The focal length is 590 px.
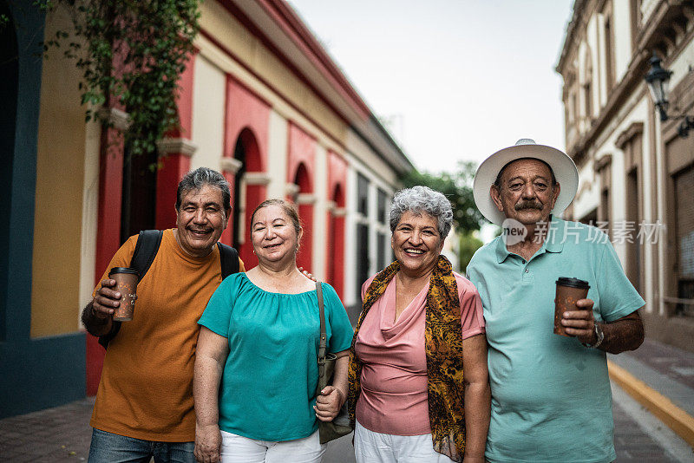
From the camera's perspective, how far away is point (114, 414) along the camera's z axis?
247 cm

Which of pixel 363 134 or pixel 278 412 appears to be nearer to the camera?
pixel 278 412

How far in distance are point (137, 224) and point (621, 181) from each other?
12067 millimetres

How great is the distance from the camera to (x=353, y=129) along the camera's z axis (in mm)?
16875

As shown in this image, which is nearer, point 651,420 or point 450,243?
point 651,420

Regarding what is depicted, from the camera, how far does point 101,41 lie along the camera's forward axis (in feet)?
17.4

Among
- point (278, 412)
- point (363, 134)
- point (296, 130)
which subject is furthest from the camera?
point (363, 134)

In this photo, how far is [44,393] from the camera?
18.0 feet

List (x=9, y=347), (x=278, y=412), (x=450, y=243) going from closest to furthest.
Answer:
(x=278, y=412) < (x=9, y=347) < (x=450, y=243)

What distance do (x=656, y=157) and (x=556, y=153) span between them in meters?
10.5

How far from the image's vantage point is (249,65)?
389 inches

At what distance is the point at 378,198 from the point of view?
2067 cm

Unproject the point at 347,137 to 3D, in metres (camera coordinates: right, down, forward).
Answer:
(0.01, -2.59, 16.31)

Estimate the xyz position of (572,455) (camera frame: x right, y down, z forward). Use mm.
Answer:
(858, 855, 2256)

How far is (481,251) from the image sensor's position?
8.75 feet

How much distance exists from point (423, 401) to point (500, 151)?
3.68 ft

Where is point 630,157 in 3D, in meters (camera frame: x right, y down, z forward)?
(6.50, -1.70, 13.58)

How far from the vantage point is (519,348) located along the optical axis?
90.8 inches

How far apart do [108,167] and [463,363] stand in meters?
5.08

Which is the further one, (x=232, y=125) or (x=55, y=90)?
(x=232, y=125)

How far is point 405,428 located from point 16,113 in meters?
4.72

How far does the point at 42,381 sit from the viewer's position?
5.47m

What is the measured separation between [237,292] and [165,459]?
78 centimetres
